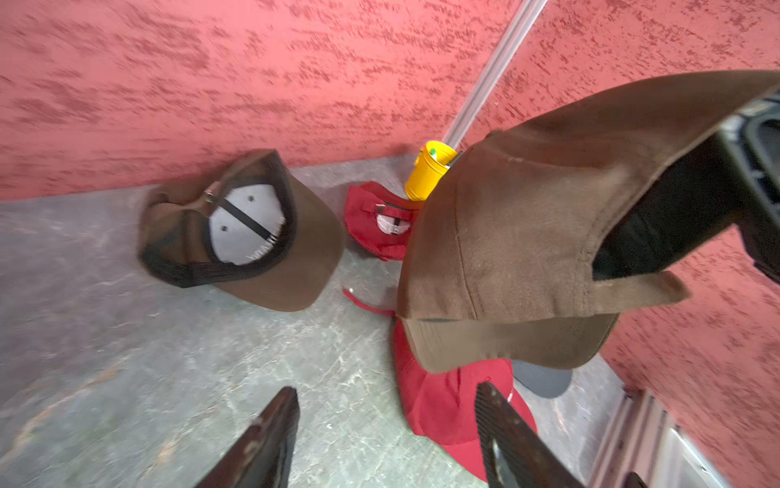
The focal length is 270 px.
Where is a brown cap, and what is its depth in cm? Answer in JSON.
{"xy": [237, 229], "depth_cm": 43.4}
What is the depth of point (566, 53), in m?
0.576
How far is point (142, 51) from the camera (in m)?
0.317
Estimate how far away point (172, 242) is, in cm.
34.2
